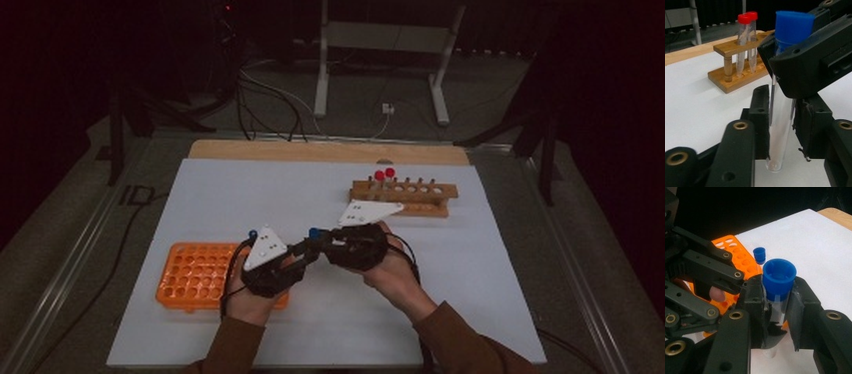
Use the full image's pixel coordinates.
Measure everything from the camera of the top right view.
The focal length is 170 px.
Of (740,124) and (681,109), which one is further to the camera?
(681,109)

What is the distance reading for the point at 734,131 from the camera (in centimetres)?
6.8

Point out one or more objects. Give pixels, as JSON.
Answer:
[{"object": "clear tube", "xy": [779, 129]}]

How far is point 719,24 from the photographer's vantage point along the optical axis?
243.6cm

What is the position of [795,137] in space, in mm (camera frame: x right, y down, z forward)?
(57, 68, 258)

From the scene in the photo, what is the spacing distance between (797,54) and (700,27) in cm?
248.2

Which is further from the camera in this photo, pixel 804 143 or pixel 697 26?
pixel 697 26

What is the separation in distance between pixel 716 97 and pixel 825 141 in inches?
10.52

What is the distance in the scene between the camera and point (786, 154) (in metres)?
0.23

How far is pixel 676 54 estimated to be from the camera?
1.566ft

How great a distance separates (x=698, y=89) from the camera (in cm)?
33.4

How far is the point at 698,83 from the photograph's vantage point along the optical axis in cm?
34.9

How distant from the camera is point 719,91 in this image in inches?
13.10

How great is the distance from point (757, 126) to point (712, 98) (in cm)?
25.3

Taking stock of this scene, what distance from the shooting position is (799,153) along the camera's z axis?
23.7cm

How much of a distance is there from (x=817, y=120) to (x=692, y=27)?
2.42m

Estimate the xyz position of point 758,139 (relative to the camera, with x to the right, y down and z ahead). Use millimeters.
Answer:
(0, 22, 81)
